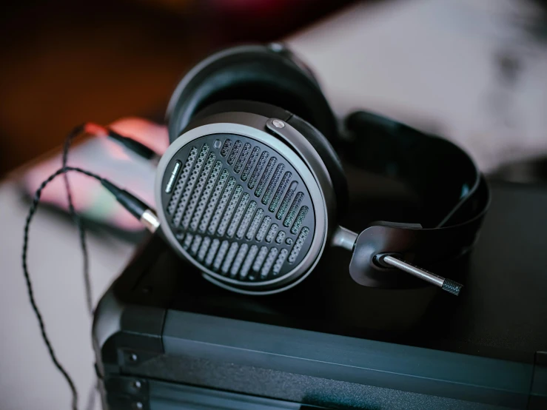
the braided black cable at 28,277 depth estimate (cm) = 51.0
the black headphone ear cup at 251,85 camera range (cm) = 49.4
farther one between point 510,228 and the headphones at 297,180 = point 510,228
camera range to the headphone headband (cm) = 55.0
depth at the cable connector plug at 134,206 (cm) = 49.3
